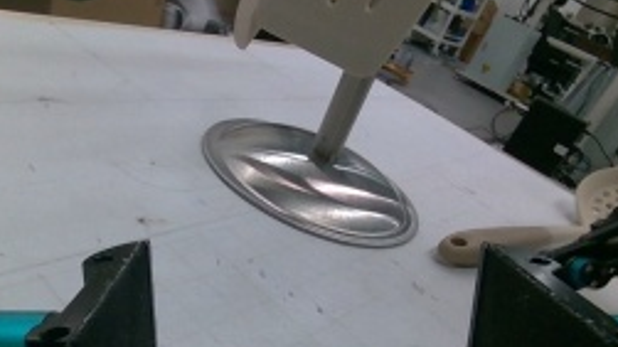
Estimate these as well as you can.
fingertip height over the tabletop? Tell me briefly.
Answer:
The drop is 7.4 cm.
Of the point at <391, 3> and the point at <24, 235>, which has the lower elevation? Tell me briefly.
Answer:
The point at <24, 235> is lower.
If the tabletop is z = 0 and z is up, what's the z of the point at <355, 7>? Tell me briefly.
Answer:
It's 10.7 cm up.
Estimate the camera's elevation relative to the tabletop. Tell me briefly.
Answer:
It's 13.5 cm up.
